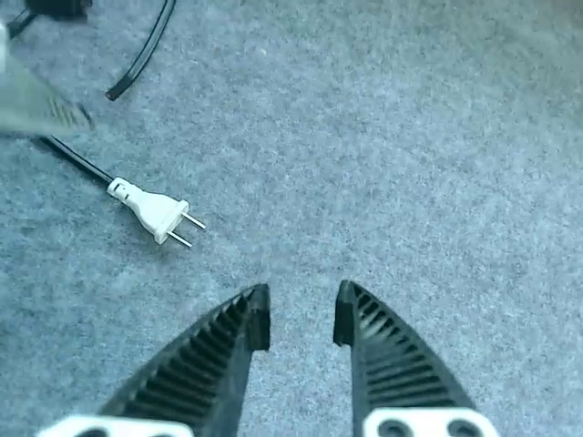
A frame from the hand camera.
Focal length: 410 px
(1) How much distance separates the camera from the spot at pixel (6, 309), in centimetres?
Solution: Roughly 19.3 centimetres
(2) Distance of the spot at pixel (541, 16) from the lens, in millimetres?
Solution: Roughly 326 millimetres
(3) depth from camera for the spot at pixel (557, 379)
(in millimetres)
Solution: Roughly 273 millimetres
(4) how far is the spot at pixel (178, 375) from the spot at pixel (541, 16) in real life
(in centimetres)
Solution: Roughly 37.6 centimetres
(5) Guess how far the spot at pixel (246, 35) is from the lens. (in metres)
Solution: Roughly 0.251 metres
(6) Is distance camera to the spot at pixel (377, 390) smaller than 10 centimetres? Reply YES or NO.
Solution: YES
